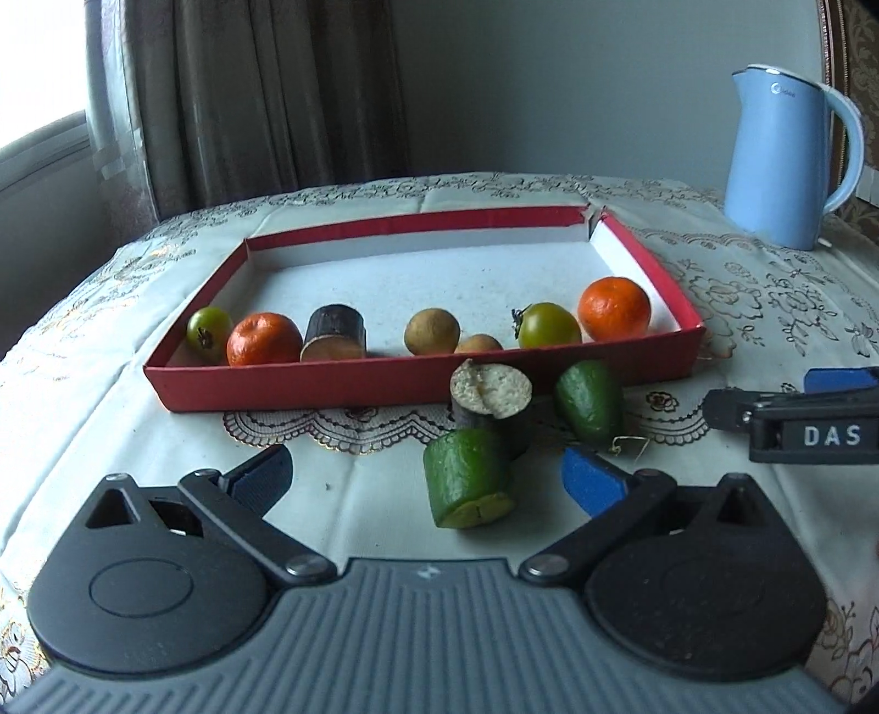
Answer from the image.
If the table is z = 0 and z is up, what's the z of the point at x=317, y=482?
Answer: Its height is 0.0 cm.
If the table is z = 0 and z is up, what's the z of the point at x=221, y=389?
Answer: It's 1.9 cm up.
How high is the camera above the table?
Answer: The camera is at 14.9 cm.
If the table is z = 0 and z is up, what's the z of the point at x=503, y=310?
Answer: Its height is 0.0 cm.
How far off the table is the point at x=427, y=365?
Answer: Its height is 3.0 cm.
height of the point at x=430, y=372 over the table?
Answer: It's 2.5 cm up.
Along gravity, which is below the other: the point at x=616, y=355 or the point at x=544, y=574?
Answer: It's the point at x=616, y=355.
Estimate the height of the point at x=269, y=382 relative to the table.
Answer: Its height is 2.3 cm.
